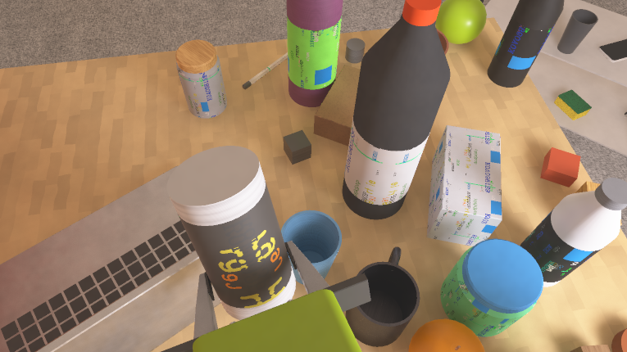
What's the depth to the surface at column 50, row 273? No need to be exact. Answer in a sentence.
Answer:
That's 56 cm.
What's the depth to the cup @ column 314, row 239? No need to be exact. Answer in a sentence.
Answer:
That's 58 cm.
What's the depth to the surface at column 442, row 204? No need to be exact. Answer in a sentence.
Answer:
That's 56 cm.
What's the depth to the surface at column 280, row 30? No need to be exact. Answer in a sentence.
Answer:
That's 180 cm.
What's the depth to the bottle @ column 578, row 228? No need to be exact. Answer in a sentence.
Answer:
That's 49 cm.
What's the depth to the jar @ column 202, row 78? No need to be exact. Answer in a sentence.
Answer:
That's 65 cm.
ok so the surface at column 474, row 214 and the block @ column 297, row 146, which one is further away from the camera in this shot
Answer in a sentence.
Answer:
That would be the block @ column 297, row 146.
How far is the surface at column 589, row 107 from me, looking through this camera? No need to be exact. Answer in a sentence.
Answer:
That's 155 cm.
